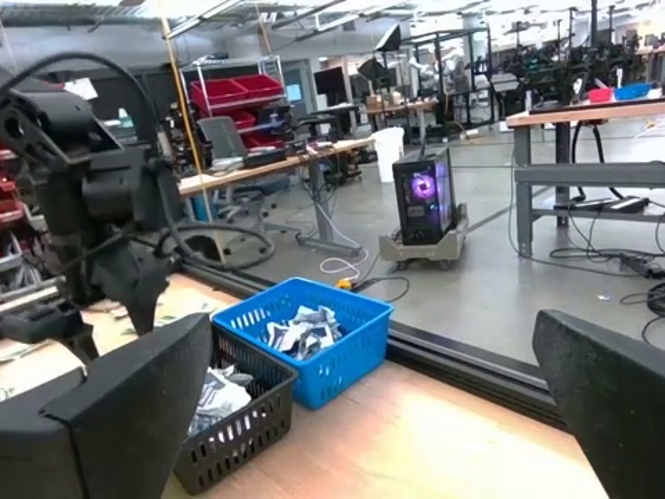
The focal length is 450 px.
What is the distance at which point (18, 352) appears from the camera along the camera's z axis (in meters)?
0.58

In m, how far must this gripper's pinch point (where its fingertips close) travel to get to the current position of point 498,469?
0.24

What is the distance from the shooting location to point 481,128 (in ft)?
14.55

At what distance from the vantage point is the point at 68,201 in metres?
0.41

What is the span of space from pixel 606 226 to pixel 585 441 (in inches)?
122.54

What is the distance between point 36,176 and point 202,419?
0.27 metres

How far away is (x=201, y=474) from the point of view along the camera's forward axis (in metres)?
0.31

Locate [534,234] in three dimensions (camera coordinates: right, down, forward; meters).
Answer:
(1.269, -0.092, 2.828)

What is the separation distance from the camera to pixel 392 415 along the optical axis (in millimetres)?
356

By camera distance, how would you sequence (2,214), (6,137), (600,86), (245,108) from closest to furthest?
1. (6,137)
2. (2,214)
3. (600,86)
4. (245,108)

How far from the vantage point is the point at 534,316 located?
1.95 m

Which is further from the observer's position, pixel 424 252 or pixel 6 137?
pixel 424 252

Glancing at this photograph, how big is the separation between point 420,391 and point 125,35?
14.715 ft

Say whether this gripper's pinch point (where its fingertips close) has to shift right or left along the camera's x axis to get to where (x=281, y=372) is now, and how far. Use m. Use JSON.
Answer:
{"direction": "left", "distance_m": 0.051}

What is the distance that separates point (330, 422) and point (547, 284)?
2.12m

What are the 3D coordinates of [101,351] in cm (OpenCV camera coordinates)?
(-28.3, 12.5, 54.5)

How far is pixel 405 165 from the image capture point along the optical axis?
2.46 meters

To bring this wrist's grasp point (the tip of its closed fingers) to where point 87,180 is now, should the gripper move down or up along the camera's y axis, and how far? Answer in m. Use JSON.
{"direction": "up", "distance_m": 0.082}

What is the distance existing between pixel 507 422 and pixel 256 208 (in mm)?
3534

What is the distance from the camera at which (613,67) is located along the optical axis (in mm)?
2450

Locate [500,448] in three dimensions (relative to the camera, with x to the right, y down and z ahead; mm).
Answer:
(115, 136, 305)

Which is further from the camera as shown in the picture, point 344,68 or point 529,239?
point 344,68

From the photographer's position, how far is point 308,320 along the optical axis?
18.03 inches

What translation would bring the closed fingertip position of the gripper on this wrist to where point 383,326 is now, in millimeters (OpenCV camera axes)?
(36, 50, 296)

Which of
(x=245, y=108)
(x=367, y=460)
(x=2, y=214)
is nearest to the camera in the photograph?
(x=367, y=460)

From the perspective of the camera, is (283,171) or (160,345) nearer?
(160,345)
